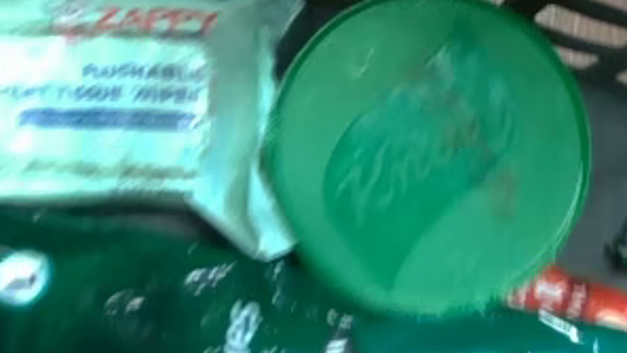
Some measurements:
In this image, would the packet at (45, 94) be right or left of the round green lid at (429, 144)?
a. right
b. left
Answer: b.
So the gripper opens to 1 inch. Is the round green lid at (429, 144) too wide for it?
a. No
b. Yes
Answer: b.
